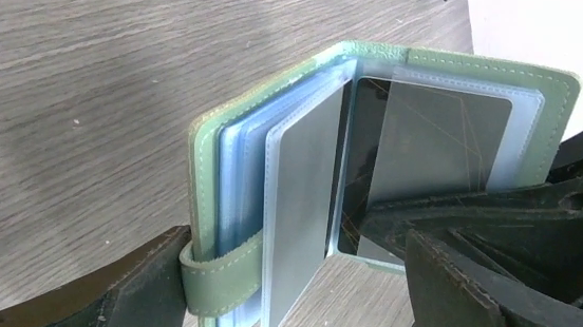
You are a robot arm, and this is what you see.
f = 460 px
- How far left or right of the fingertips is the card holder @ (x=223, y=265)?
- 0.020 meters left
